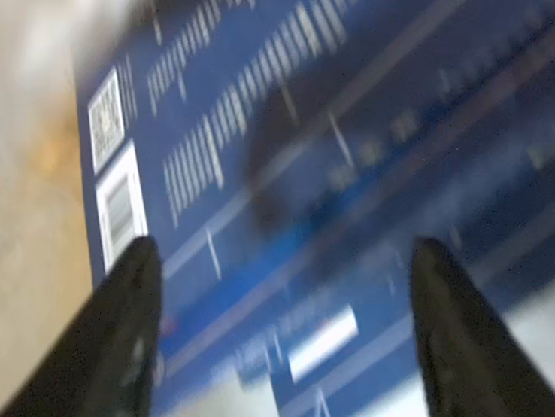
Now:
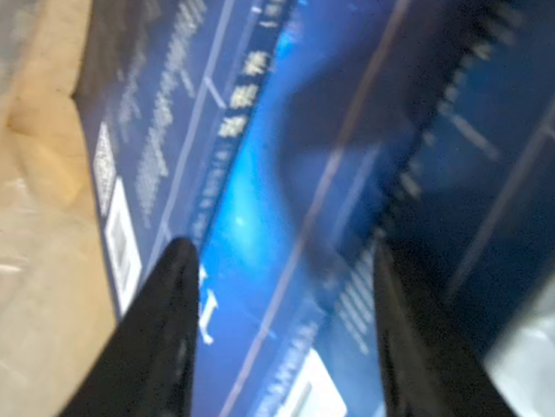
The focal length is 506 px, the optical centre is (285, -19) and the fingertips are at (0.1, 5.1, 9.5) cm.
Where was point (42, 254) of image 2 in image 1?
[22, 229]
